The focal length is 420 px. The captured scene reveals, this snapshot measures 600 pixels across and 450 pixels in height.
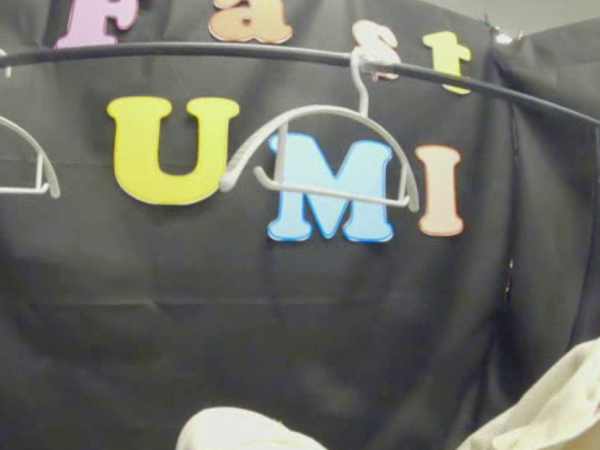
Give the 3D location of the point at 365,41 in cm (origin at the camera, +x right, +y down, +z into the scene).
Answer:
(24.0, -66.0, 119.9)

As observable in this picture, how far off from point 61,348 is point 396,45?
1442mm

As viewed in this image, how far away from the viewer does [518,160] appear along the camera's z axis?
1277 mm

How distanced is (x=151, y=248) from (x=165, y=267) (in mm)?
65

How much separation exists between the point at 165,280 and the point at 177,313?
10.2 cm

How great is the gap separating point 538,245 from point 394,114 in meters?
0.646

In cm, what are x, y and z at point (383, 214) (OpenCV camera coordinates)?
(23.9, -3.5, 115.3)

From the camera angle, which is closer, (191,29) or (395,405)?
(191,29)

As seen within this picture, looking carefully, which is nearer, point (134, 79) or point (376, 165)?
point (134, 79)

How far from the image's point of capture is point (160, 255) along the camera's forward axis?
0.958m

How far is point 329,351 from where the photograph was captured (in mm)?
1110

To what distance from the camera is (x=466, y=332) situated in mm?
1305

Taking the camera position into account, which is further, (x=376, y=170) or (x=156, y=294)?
(x=376, y=170)

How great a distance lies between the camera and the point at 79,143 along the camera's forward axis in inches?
36.72

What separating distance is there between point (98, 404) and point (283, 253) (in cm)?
67.1

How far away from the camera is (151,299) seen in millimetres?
948

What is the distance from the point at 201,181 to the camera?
3.383ft

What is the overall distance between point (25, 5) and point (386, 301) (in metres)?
1.491

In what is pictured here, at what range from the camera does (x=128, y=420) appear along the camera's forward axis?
915mm

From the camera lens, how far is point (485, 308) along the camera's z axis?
131.3cm

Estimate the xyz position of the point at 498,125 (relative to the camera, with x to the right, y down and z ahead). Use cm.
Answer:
(72.1, -40.2, 131.2)
